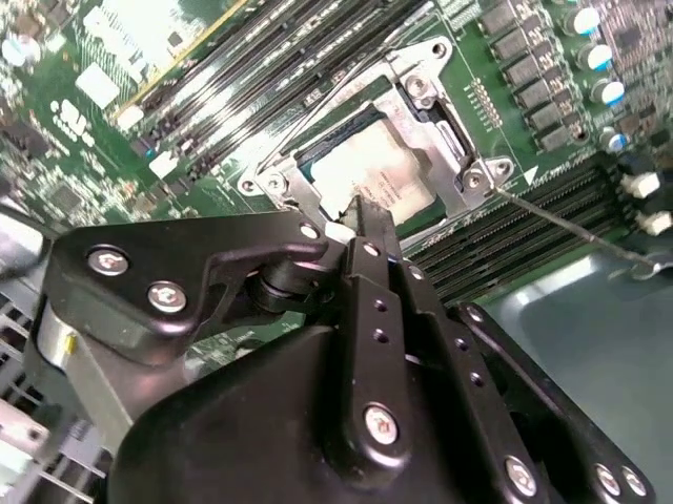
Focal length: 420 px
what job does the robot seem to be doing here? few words Handling a CPU at its socket
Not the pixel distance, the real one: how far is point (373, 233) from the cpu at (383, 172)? About 41 mm.
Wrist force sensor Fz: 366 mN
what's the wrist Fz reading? The wrist Fz reading is 366 mN.
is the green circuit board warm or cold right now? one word Unknown
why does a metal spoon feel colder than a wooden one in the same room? Metal conducts heat away from your hand faster than wood does.
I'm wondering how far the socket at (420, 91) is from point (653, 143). About 101 mm.
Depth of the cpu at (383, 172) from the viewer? About 172 mm.
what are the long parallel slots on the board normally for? They normally hold memory modules.
